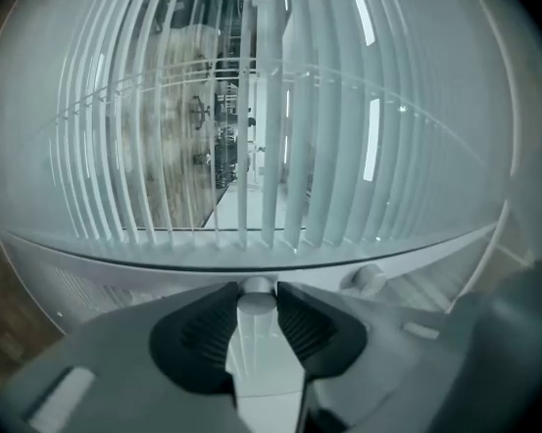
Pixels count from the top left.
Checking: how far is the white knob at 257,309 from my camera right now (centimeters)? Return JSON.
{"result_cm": 11.0}
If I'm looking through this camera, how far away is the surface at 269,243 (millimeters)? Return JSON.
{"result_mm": 130}
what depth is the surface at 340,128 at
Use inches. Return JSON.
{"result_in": 4.1}
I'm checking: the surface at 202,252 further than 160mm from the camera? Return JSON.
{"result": false}
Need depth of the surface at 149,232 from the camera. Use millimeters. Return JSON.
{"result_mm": 109}
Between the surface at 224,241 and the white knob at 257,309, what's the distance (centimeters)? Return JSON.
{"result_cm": 6.5}
